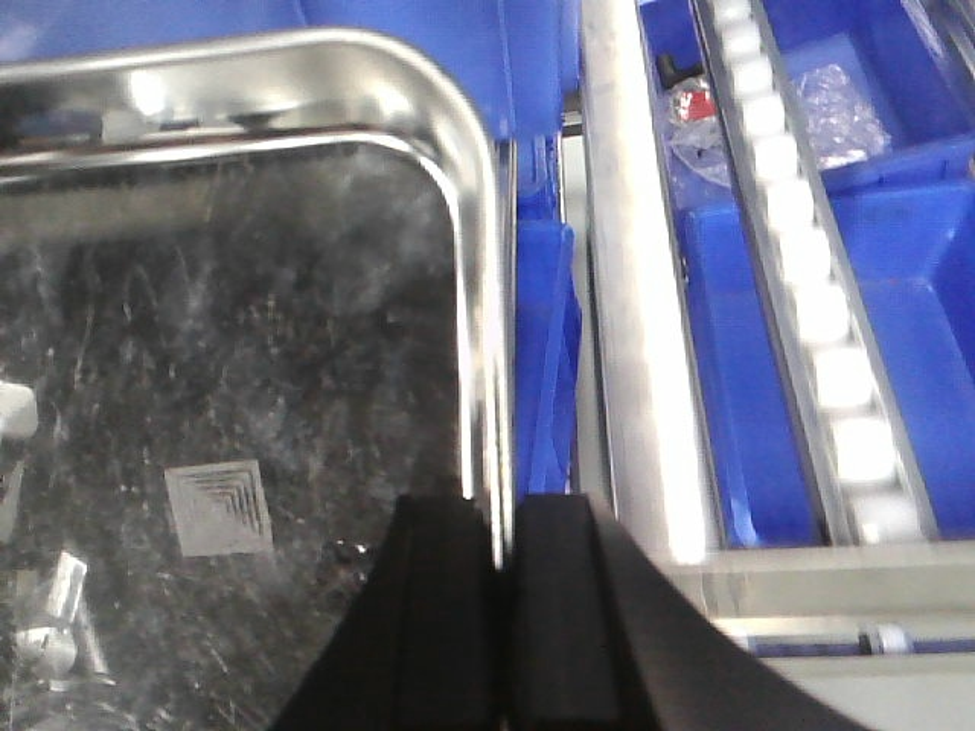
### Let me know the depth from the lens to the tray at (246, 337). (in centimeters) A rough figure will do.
16

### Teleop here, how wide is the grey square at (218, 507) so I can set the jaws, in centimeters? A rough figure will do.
2

